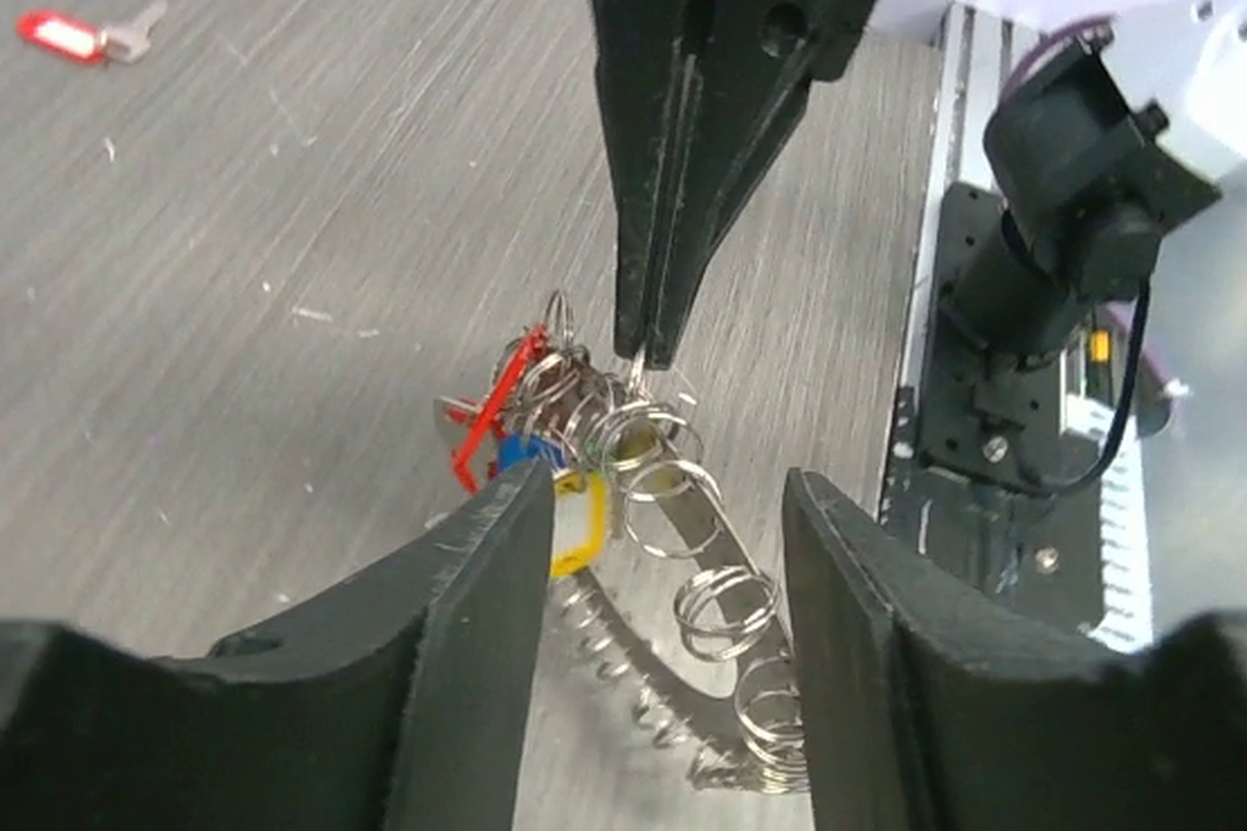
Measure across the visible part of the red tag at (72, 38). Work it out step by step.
Actual size ~ 4.7 cm
Endpoints: (21, 19), (105, 51)
Size in the image = sqrt((105 - 21)**2 + (51 - 19)**2) = 90 px
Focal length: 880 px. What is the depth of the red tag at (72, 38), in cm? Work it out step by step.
Depth = focal length * actual size / size in the image = 880 * 4.7 / 90 = 46.0 cm
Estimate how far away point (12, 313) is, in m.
0.36
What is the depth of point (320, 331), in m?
0.39
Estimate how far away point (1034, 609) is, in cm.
37.9
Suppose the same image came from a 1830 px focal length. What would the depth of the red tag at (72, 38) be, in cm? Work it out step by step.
Depth = focal length * actual size / size in the image = 1830 * 4.7 / 90 = 95.6 cm
